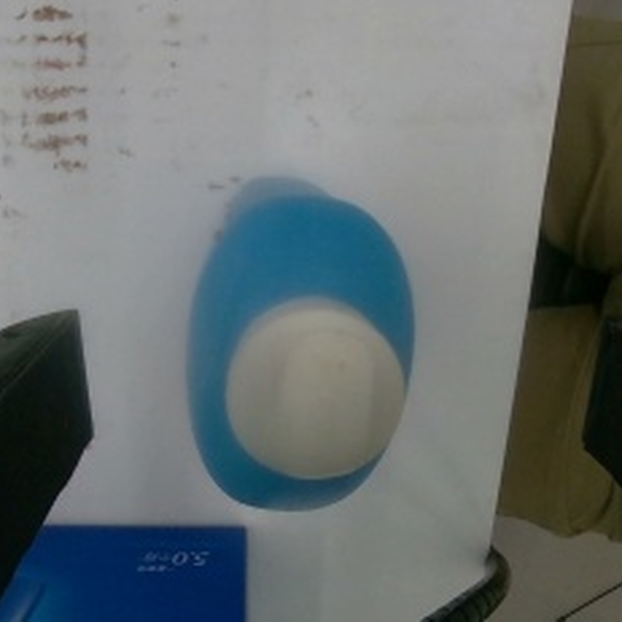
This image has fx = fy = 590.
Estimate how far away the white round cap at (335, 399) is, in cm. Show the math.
Real span ~ 3.1 cm
Edge pixels: (234, 354), (394, 426)
Span in the image = sqrt((394 - 234)**2 + (426 - 354)**2) = 175 px
Depth = focal length * real span / span in the image = 590 * 3.1 / 175 = 10.5 cm
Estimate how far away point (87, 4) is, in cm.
25.9
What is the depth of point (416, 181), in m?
0.284
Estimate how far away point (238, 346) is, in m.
0.105
